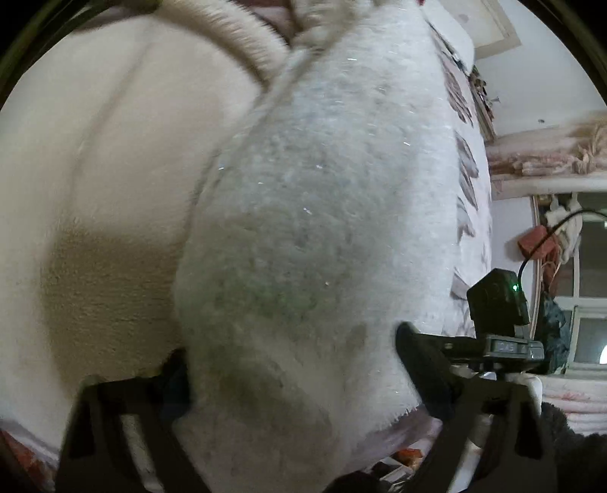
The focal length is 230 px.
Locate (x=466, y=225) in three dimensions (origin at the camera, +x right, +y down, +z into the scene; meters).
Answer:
(0.285, -0.057, 0.334)

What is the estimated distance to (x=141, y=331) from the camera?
91 millimetres

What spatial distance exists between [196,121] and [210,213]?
0.054m

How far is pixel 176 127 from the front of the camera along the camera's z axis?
9.6cm

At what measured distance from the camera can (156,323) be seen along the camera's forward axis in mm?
96

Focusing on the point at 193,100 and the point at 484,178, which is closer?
the point at 193,100

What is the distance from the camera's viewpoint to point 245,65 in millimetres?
113

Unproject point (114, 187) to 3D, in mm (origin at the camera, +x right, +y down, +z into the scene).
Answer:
(-92, -34, 81)

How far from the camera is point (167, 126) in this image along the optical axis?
93mm

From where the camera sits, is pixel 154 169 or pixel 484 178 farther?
pixel 484 178

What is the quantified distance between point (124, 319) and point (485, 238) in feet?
2.066

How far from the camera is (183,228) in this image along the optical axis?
0.340ft

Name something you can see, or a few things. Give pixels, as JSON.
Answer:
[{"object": "cream fleece blanket", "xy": [106, 159]}]

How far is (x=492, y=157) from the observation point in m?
1.105

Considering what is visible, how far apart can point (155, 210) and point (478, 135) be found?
0.957 meters

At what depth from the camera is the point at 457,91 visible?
50.6cm

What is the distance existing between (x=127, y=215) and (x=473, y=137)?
83.1cm
